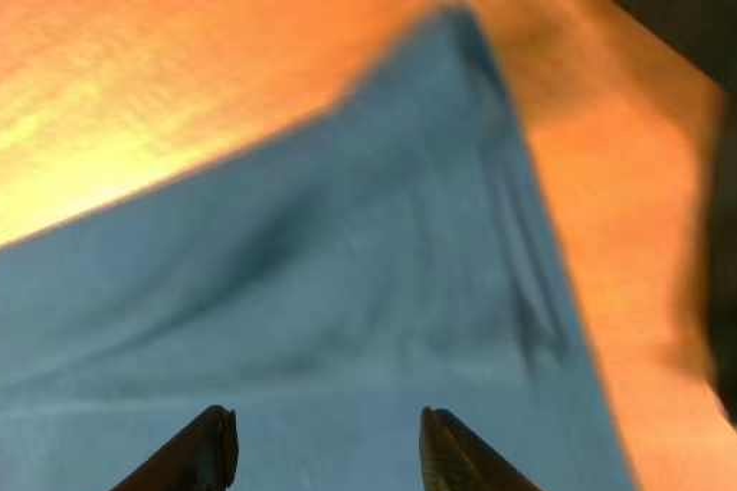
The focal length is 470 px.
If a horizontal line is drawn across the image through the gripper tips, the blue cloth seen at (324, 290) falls above it.
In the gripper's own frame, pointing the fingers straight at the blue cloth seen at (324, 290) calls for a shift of 3 mm left and 38 mm down.
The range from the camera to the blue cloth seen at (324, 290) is 228 mm.
